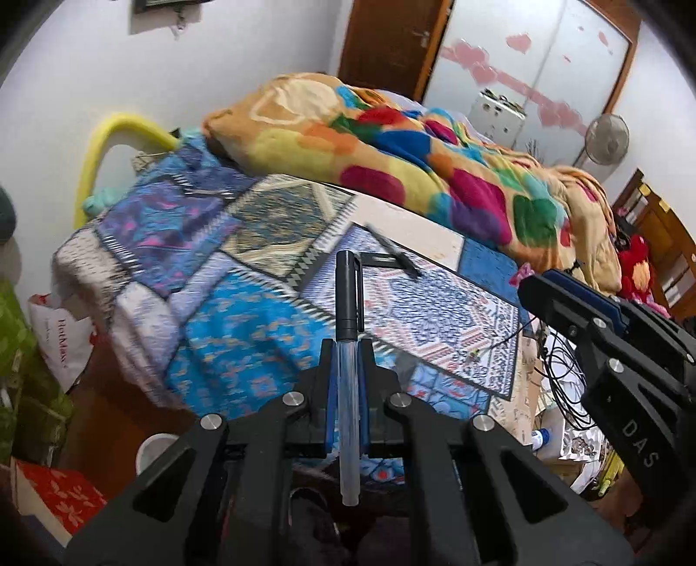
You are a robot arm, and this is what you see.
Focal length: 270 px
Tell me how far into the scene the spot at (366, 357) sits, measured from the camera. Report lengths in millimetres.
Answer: 107 millimetres.
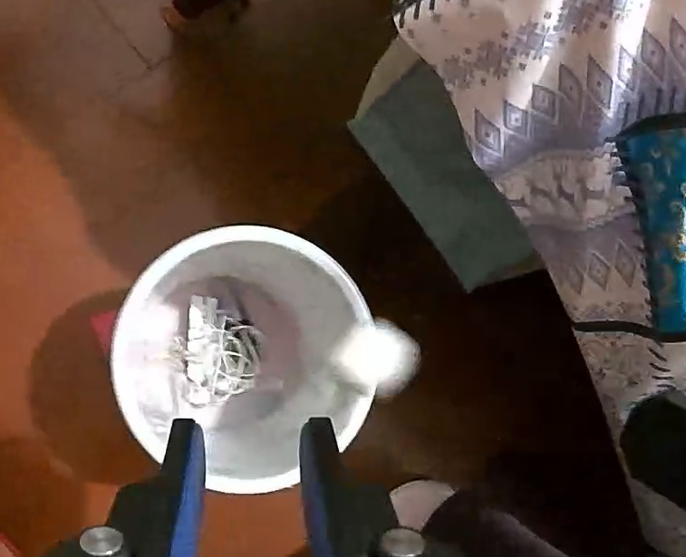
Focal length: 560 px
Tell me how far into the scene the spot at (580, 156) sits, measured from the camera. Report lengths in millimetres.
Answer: 268 millimetres.
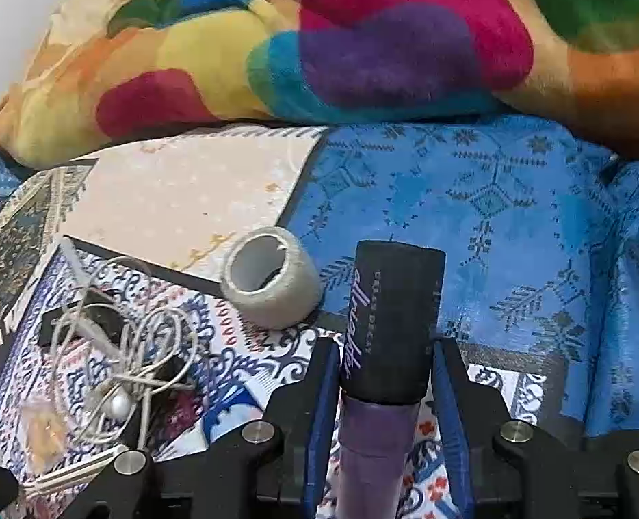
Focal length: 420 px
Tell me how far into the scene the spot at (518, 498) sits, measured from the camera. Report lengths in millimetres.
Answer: 61 millimetres.
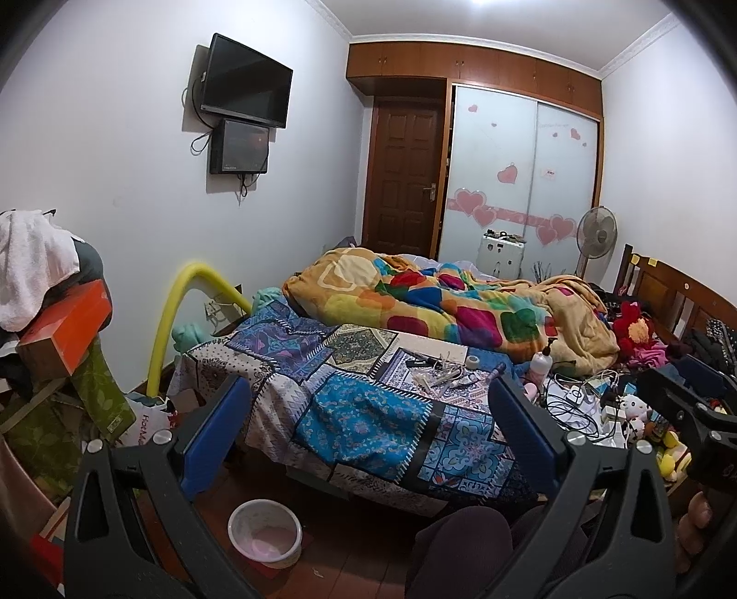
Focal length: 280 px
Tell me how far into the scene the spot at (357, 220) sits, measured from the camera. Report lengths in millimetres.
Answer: 3367 millimetres.
